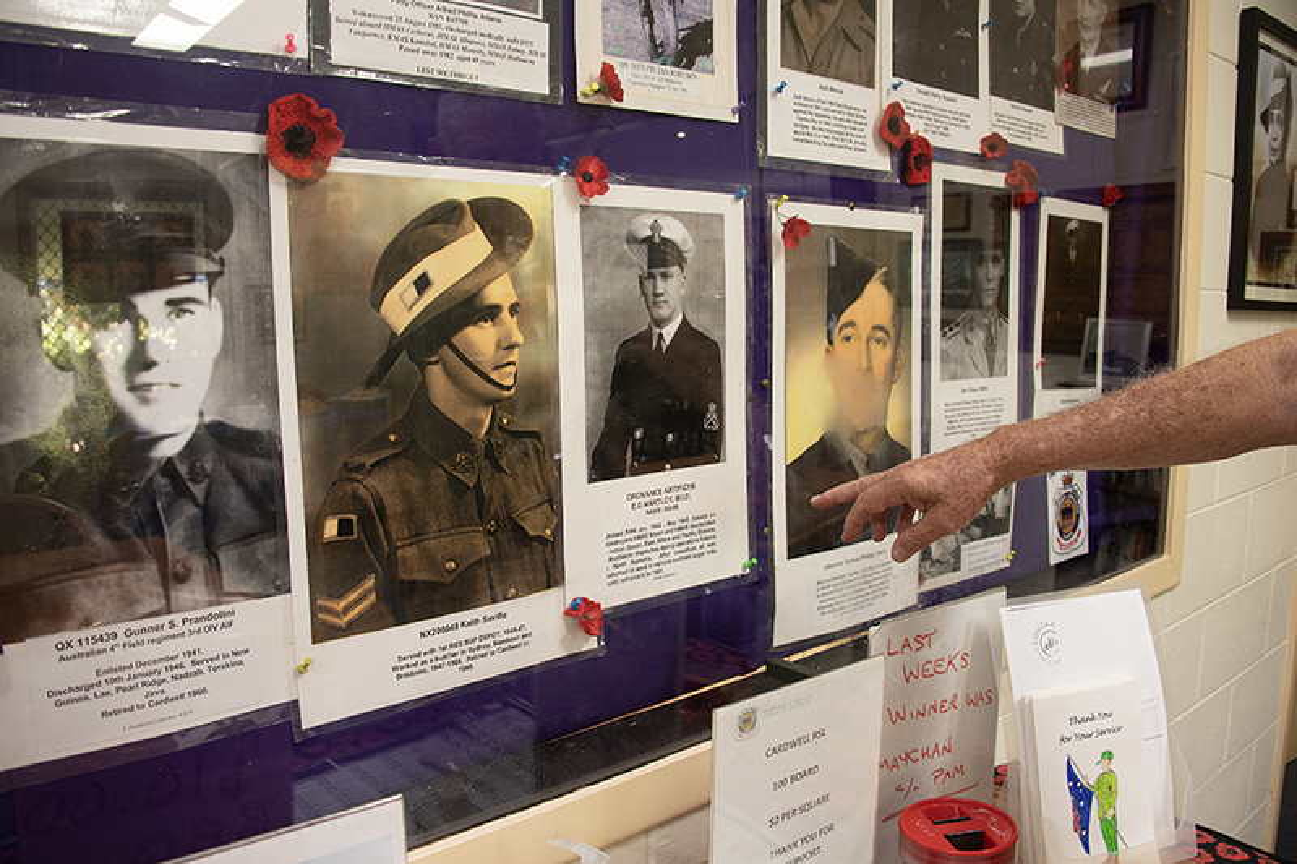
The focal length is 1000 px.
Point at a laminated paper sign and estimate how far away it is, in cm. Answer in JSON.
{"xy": [798, 770], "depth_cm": 61.1}
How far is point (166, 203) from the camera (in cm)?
49.8
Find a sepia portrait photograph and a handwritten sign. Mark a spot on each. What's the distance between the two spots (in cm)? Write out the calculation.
Sepia portrait photograph: pixel (422, 397), depth ≈ 58.5 cm
Handwritten sign: pixel (937, 707), depth ≈ 71.8 cm
Gap in the image plane ≈ 40.2 cm
Depth gap = 71.8 − 58.5 = 13.3 cm
Straight-line distance = √(gap in the image plane² + depth gap²) = √(40.2² + 13.3²) = 42.3 cm
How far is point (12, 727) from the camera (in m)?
0.47
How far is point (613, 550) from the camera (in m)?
0.67
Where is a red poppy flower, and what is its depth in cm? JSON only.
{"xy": [302, 136], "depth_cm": 52.6}
